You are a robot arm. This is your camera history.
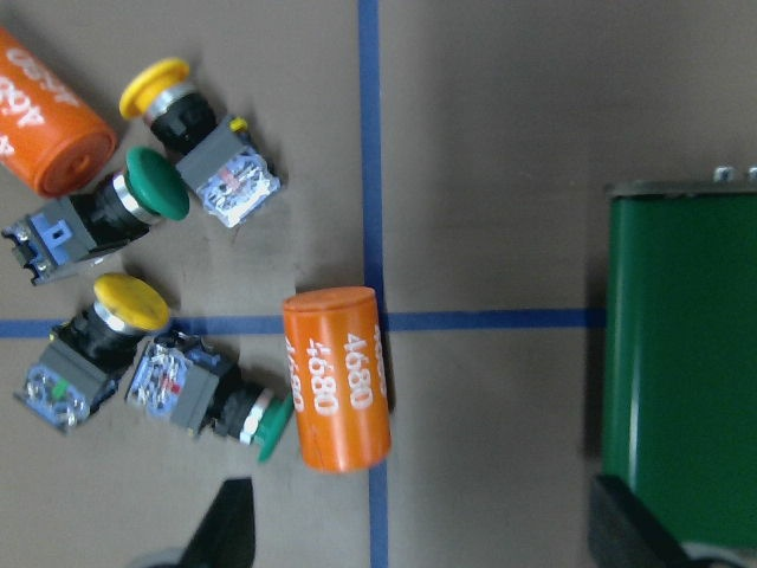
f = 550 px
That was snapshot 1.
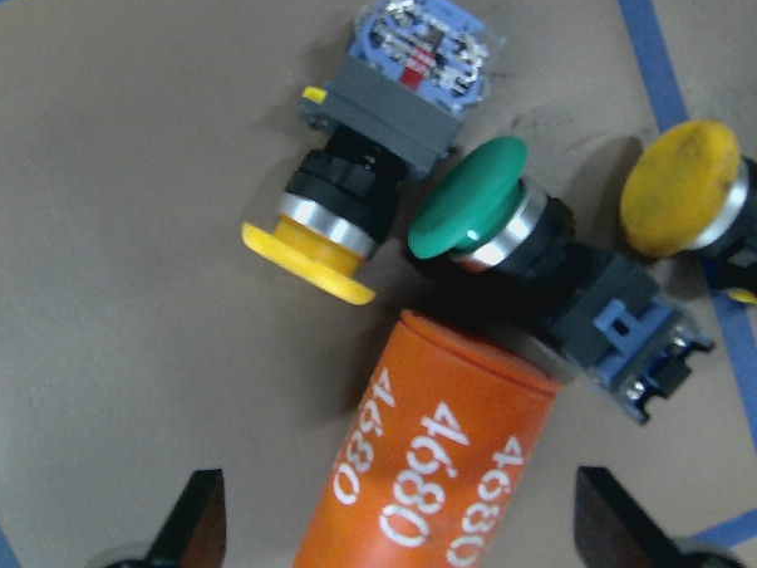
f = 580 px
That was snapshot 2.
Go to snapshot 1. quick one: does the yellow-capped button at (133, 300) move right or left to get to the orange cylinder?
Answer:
Right.
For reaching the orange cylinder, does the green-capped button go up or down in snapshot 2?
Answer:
Down.
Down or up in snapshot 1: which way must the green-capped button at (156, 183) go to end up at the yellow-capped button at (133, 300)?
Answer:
Down.
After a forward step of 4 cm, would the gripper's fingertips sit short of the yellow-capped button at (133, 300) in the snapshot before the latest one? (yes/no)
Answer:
Yes.
